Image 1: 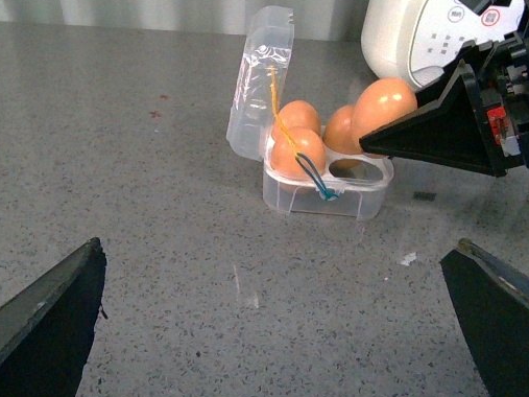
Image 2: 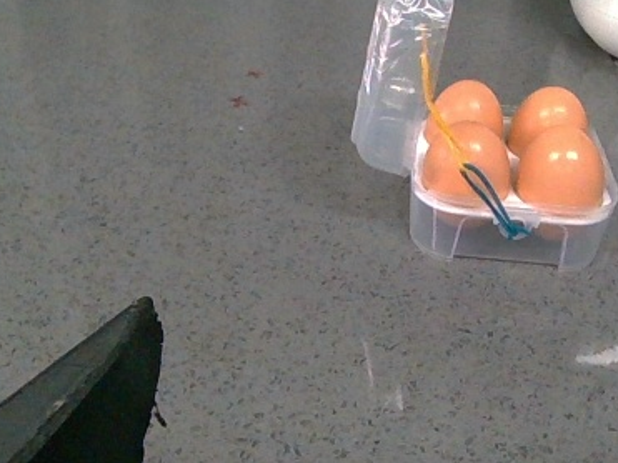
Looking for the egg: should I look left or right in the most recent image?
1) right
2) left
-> 1
